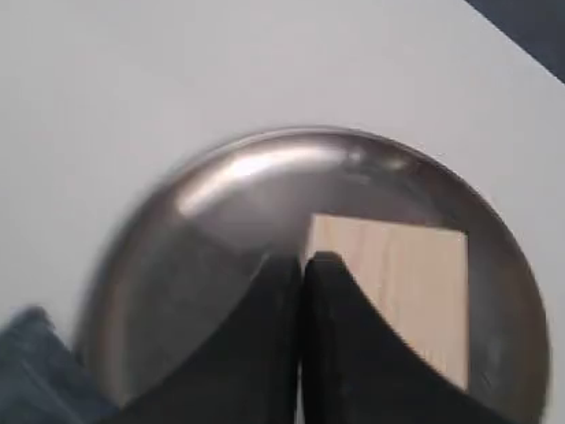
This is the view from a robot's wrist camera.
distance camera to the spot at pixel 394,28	19.5 in
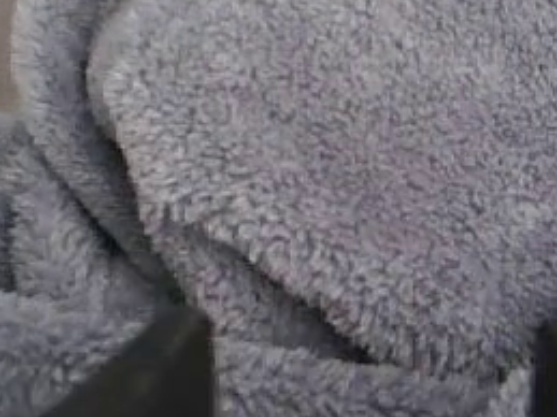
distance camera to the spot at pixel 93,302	8.2 in
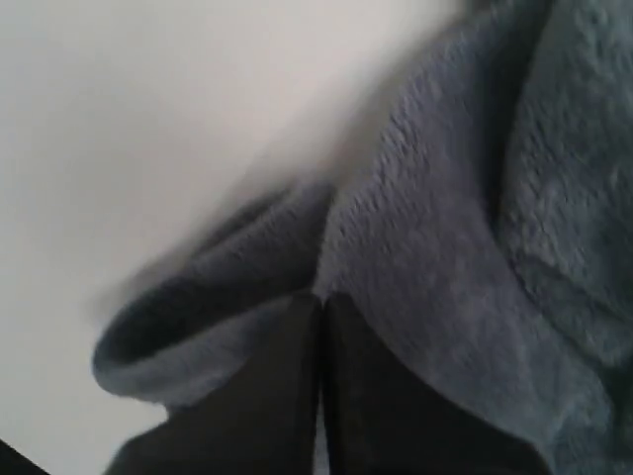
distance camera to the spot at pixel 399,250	5.6 in
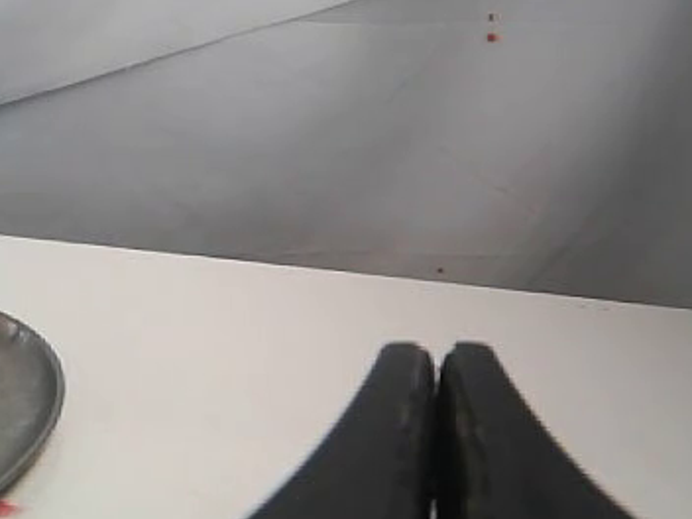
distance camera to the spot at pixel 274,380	22.3 in
